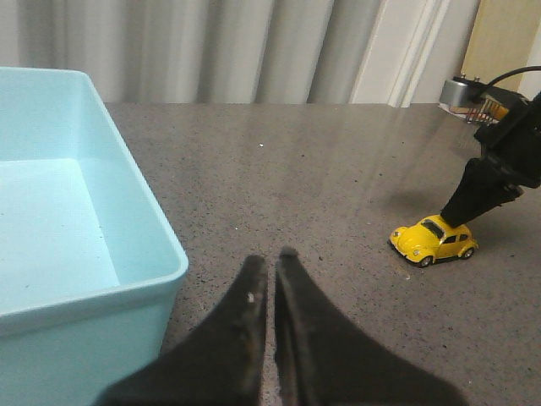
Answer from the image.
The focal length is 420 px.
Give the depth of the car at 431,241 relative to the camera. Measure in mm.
445
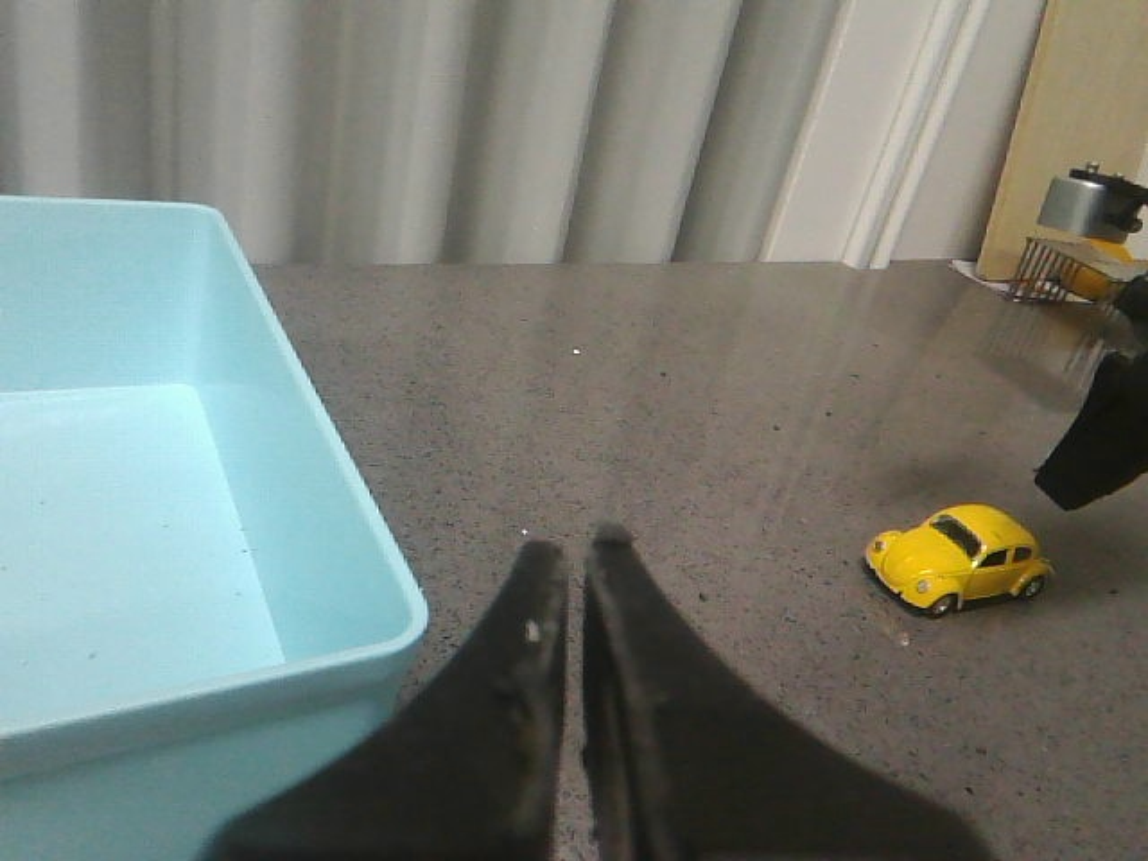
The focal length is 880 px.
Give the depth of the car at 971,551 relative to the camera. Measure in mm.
450
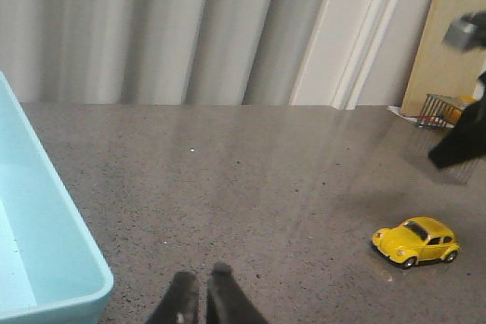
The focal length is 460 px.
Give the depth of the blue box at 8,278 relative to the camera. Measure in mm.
336
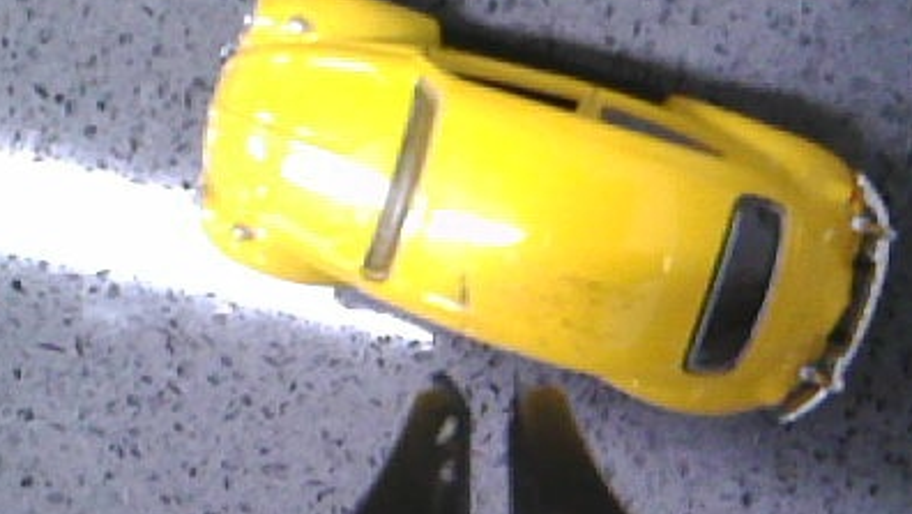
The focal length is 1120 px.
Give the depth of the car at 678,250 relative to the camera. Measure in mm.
154
